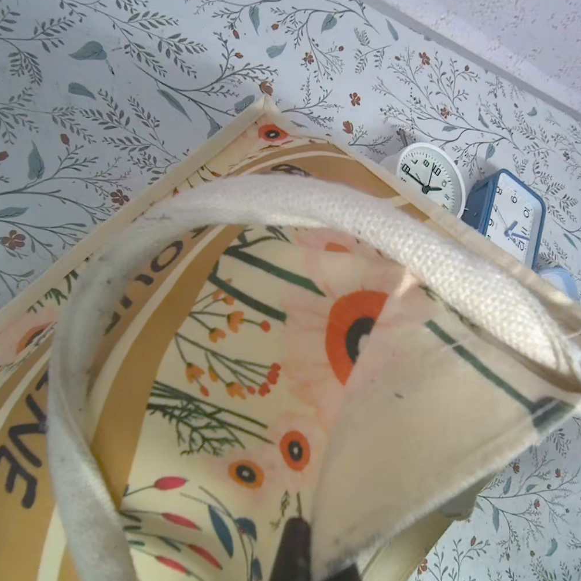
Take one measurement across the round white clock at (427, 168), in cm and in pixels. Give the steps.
Actual size ≈ 9.2 cm
Edge pixels: (400, 151), (465, 193)
Size in the image = √((465 − 400)² + (193 − 151)²) = 77 px
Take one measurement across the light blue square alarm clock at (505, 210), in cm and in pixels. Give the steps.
Actual size ≈ 11.0 cm
Edge pixels: (472, 187), (541, 235)
Size in the image = √((541 − 472)² + (235 − 187)²) = 84 px
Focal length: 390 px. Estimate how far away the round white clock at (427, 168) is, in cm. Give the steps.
Distance = focal length × actual size / size in the image = 390 × 9.2 / 77 = 46.6 cm
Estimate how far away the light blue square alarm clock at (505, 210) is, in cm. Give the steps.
Distance = focal length × actual size / size in the image = 390 × 11.0 / 84 = 51.1 cm
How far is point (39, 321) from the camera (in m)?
0.301
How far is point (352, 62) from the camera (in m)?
0.471
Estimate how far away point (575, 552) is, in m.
0.520
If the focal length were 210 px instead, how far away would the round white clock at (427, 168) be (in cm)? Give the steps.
Distance = focal length × actual size / size in the image = 210 × 9.2 / 77 = 25.1 cm
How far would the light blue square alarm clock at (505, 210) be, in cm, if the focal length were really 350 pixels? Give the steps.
Distance = focal length × actual size / size in the image = 350 × 11.0 / 84 = 45.8 cm
